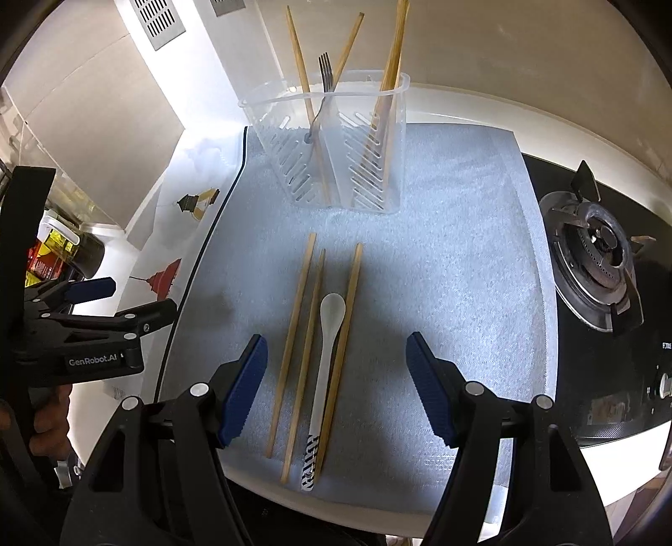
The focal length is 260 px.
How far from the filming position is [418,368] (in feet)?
0.33

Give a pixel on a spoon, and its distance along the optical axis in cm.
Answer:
[328,357], 22.2 cm

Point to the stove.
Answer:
(597, 256)

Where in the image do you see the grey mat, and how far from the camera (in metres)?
(441, 273), 0.235 metres

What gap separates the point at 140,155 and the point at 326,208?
0.33 meters

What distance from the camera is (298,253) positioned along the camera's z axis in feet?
0.93

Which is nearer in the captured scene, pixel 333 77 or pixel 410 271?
pixel 333 77

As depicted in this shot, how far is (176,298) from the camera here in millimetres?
283

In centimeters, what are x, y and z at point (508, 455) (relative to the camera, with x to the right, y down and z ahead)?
(14.3, 14.9, 13.8)

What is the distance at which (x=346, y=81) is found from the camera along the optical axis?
0.623ft

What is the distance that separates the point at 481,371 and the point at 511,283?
0.08 metres

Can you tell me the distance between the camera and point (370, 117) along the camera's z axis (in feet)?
0.57

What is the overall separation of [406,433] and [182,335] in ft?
0.85

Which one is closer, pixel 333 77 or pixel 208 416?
pixel 208 416

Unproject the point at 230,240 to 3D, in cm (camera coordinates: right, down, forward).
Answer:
(-13.5, -4.5, 31.2)

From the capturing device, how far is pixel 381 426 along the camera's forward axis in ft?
0.61

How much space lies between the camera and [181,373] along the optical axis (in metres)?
0.24

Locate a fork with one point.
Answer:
(324, 72)

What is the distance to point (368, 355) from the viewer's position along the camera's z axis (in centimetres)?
21.7

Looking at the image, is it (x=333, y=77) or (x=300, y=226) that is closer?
(x=333, y=77)

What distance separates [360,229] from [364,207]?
26 mm

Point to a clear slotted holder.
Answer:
[336,151]
